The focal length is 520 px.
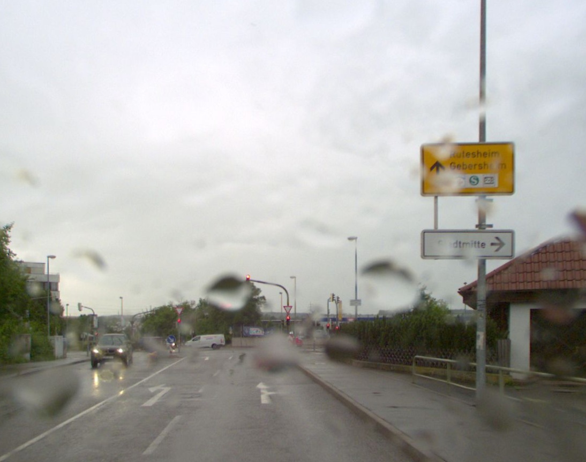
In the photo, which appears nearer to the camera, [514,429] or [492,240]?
[514,429]

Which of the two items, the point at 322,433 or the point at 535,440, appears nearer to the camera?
the point at 535,440

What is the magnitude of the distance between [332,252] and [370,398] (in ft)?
10.5

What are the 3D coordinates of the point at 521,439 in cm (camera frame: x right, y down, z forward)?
(285, 258, 640)

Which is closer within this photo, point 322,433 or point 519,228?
point 322,433

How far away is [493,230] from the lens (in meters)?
9.47

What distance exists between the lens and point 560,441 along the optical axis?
6207mm

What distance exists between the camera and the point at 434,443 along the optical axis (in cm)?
611

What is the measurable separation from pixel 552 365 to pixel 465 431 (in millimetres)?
10327

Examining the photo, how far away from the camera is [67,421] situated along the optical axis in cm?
834

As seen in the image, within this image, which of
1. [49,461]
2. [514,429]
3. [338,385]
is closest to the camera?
[49,461]

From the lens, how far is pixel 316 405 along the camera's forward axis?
33.2 feet

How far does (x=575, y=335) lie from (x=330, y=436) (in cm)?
1134

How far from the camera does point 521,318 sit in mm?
15929

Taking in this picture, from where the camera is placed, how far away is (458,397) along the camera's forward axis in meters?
11.0

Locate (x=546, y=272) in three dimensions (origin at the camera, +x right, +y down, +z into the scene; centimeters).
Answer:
(736, 131, 1596)

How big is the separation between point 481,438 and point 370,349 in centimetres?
1253

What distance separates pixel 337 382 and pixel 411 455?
7.69 metres

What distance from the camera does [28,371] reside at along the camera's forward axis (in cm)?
1936

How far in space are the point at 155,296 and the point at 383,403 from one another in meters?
28.1

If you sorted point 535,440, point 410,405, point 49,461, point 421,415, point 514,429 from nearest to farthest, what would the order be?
point 49,461 < point 535,440 < point 514,429 < point 421,415 < point 410,405

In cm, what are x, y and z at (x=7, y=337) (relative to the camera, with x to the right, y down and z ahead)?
(-1601, 575, 2723)

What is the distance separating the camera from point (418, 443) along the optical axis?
6124 mm
